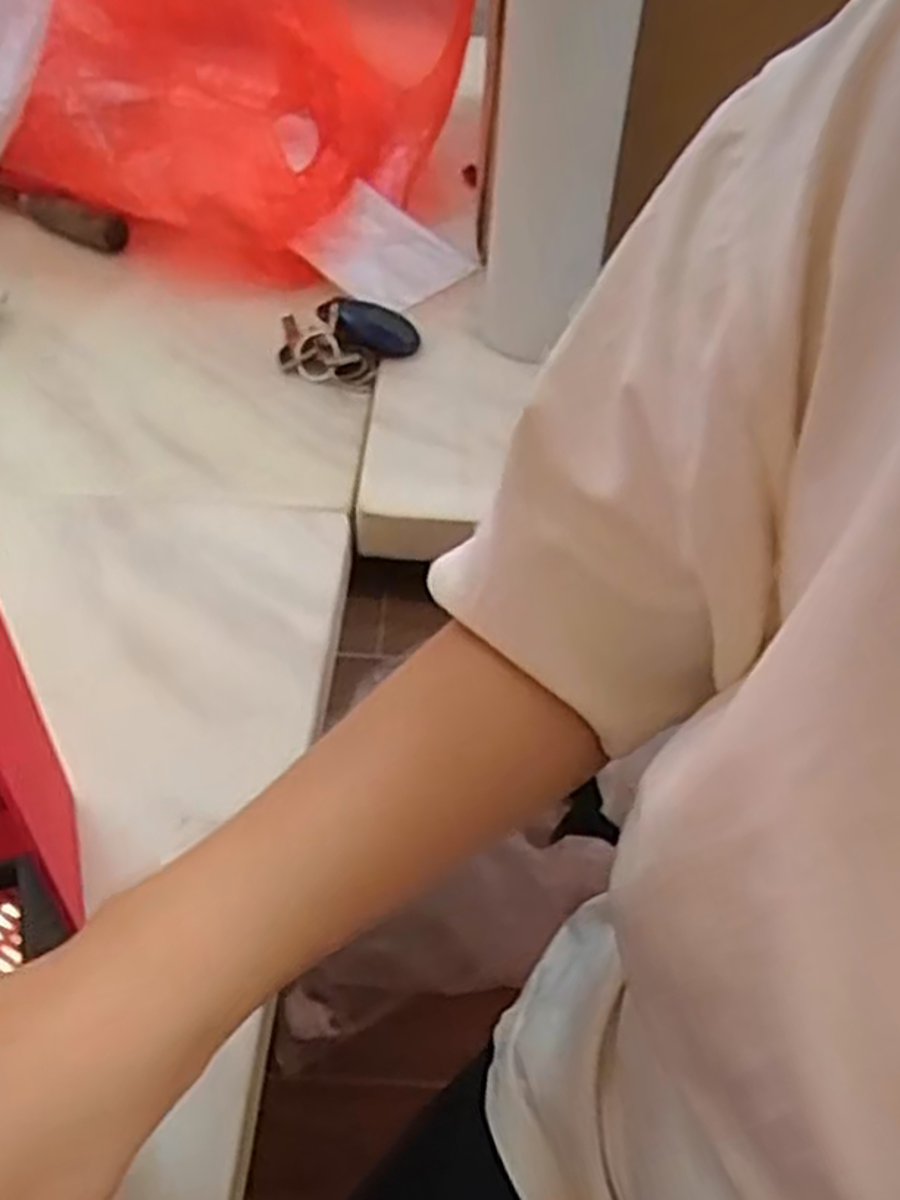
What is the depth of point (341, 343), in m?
0.623
